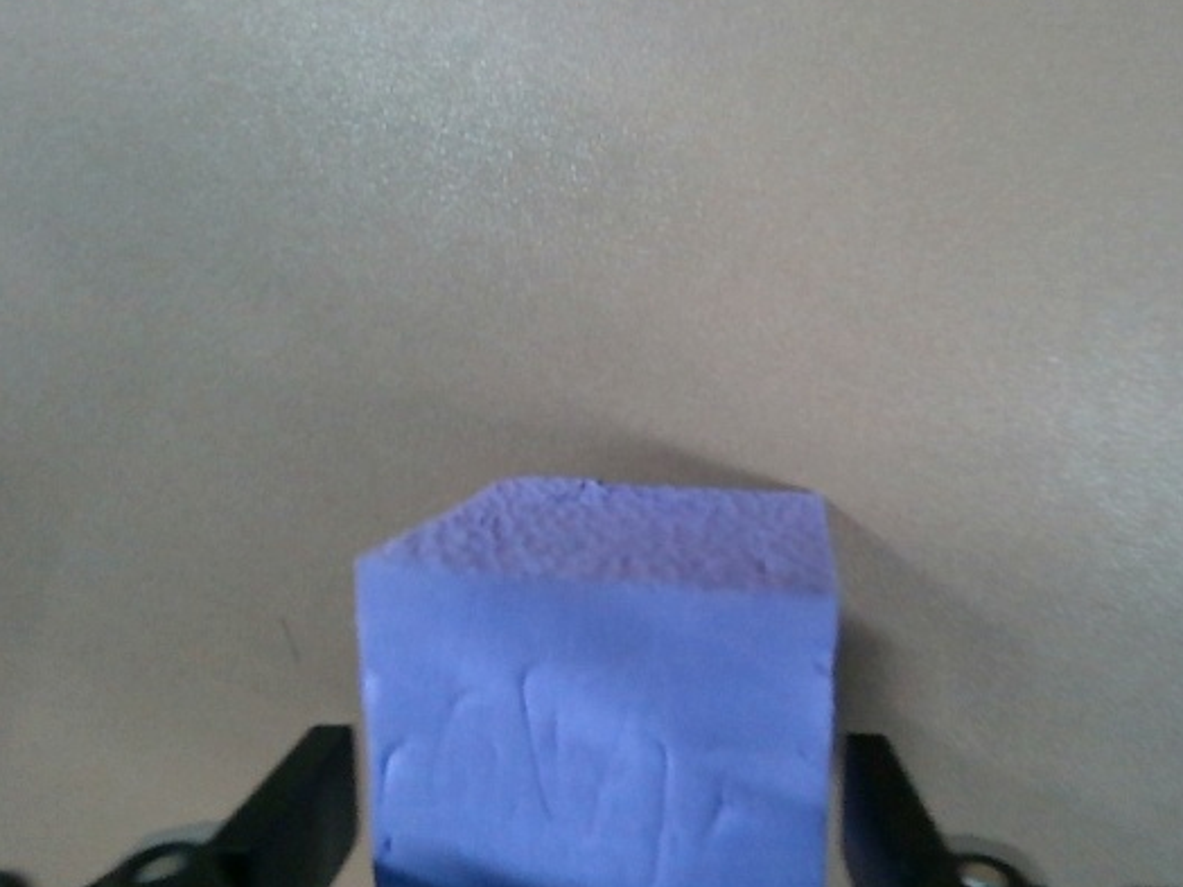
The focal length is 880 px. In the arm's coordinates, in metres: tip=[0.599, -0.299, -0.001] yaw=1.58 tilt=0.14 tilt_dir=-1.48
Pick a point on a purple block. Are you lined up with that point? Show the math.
Purple block: at (599, 660)
Where the gripper would land: (600, 780)
Offset right in the picture ~ 0.012 m
Offset up in the picture ~ 0.043 m
Picture right, in the arm's axes = (cos(yaw), sin(yaw)) = (cos(1.58), sin(1.58)) = (-0.009, 1.000)
Picture up, in the arm's axes = (-sin(yaw), cos(yaw)) = (-1.000, -0.009)
Move = offset right * picture right + offset up * picture up = 0.012 * (-0.009, 1.000) + 0.043 * (-1.000, -0.009) = (-0.043, 0.012) m
New position = tip + move = (0.599, -0.299) + (-0.043, 0.012) = (0.556, -0.287) m
Distance to move = sqrt((-0.043)**2 + 0.012**2) = 0.045 m
Lined up (within 0.02 m)? 0.045 >= 0.02, so no
